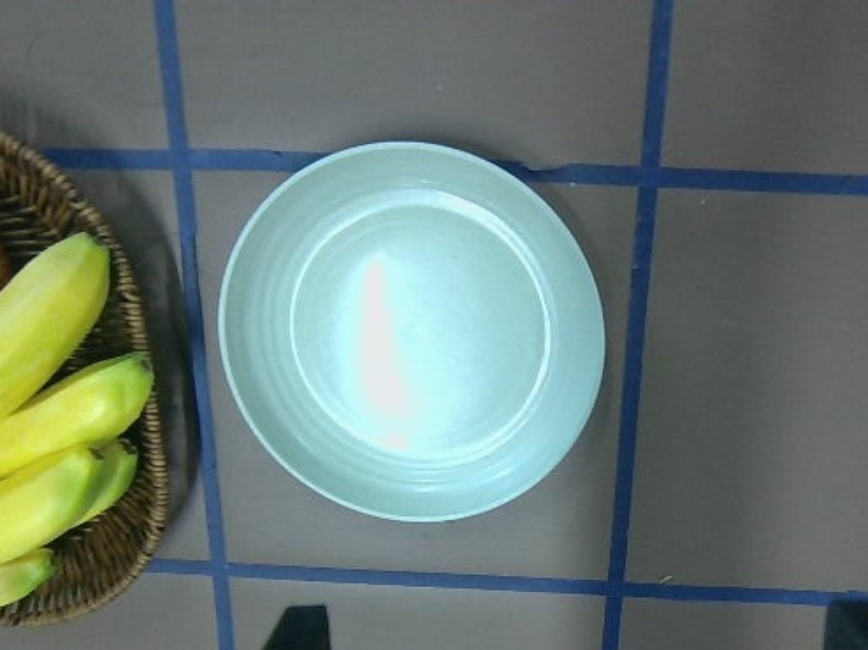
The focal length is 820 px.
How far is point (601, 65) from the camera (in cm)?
39.8
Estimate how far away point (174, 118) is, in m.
0.41
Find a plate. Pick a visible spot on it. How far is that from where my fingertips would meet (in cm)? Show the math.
Where the fingertips would meet: at (575, 618), depth: about 15.9 cm
Plate: at (410, 320), depth: about 43.4 cm
Forward = object depth - fingertip depth = 43.4 - 15.9 = 27.5 cm
Right of the fingertips: about -6.8 cm
Down from the fingertips: about -9.1 cm
Straight-line distance = sqrt(forward^2 + right^2 + down^2) = sqrt(27.5^2 + (-6.8)^2 + (-9.1)^2) = 29.8 cm
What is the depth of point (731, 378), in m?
0.45
